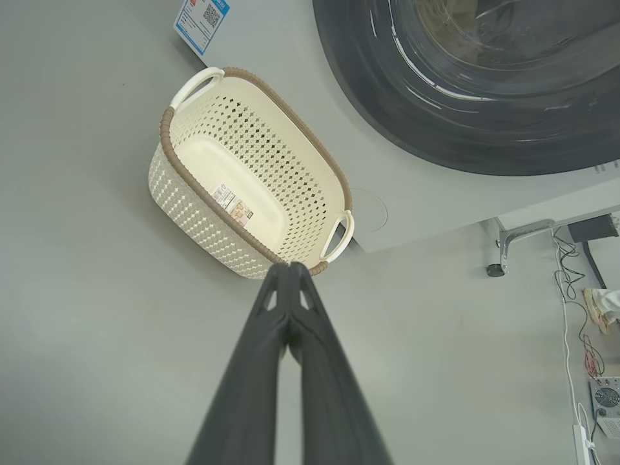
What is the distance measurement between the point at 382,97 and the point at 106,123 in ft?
1.30

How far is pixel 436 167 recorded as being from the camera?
50.6 cm

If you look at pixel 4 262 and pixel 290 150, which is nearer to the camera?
pixel 4 262

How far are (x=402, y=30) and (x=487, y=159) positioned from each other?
0.669ft

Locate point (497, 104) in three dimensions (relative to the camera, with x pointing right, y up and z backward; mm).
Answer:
(241, 165, -415)

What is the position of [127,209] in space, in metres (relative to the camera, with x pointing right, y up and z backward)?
(-0.256, 0.032, -0.424)

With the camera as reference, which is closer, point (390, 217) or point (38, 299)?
point (38, 299)

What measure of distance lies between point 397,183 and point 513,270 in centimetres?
117.5

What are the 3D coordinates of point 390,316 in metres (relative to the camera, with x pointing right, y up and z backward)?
(0.182, -0.194, -0.743)

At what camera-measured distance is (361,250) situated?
74.2 centimetres

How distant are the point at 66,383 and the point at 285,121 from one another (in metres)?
0.45

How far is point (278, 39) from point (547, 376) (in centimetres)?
160.2

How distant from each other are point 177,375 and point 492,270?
1.17m

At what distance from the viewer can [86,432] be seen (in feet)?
1.07

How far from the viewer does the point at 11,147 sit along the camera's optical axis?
13.82 inches

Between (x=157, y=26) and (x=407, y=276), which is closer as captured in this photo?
(x=157, y=26)

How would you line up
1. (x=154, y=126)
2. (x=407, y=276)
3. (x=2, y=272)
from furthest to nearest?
(x=407, y=276)
(x=154, y=126)
(x=2, y=272)

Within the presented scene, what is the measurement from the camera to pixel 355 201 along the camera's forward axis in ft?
2.02

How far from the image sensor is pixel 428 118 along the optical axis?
1.388 ft

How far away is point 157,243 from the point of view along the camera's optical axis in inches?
17.28

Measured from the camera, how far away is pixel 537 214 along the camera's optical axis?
1.18 meters

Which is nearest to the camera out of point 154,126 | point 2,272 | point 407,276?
point 2,272

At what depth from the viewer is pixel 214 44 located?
0.51 m
